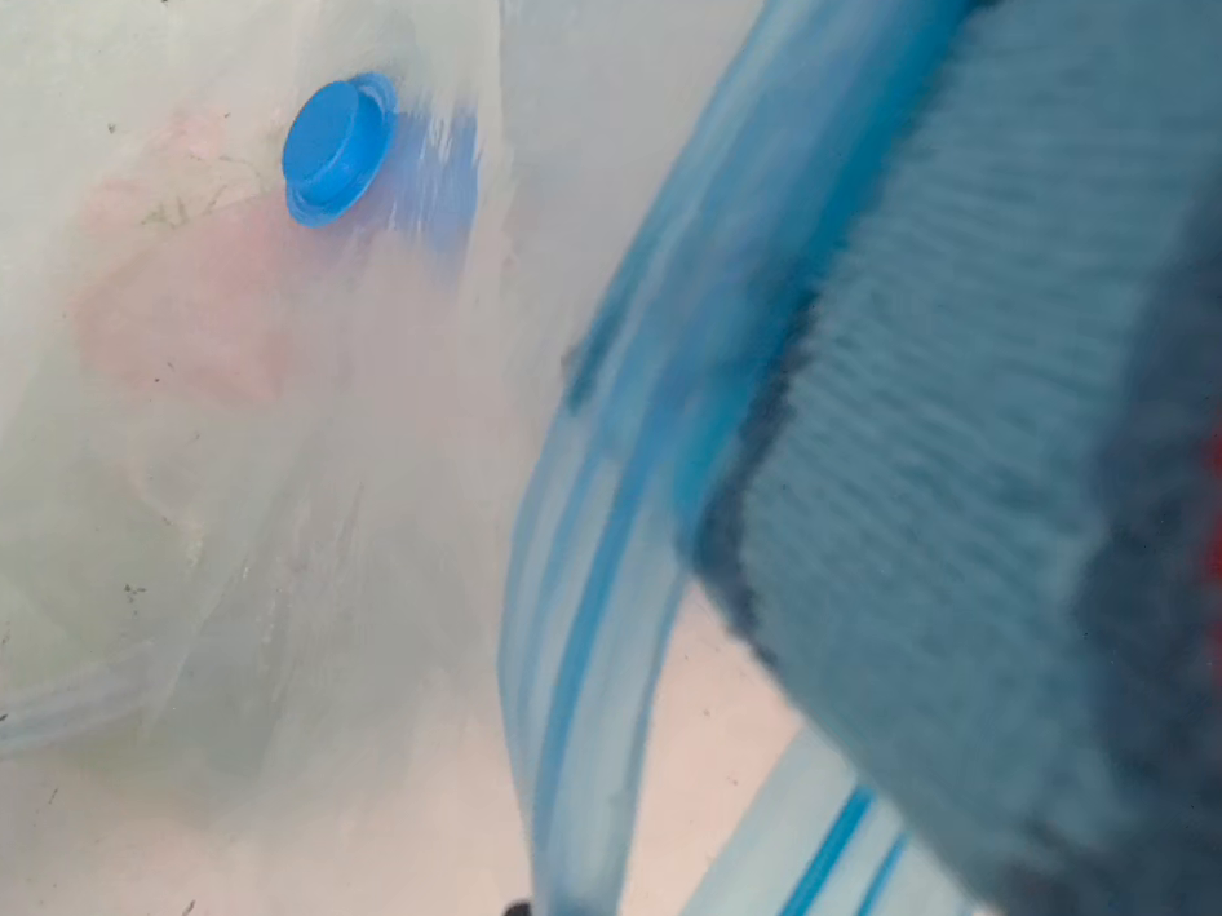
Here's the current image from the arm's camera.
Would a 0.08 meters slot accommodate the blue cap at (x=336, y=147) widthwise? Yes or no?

Yes

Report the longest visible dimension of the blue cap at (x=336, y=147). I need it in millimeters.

Roughly 53 millimeters.

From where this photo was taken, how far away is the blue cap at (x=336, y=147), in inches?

The depth is 11.4 inches.

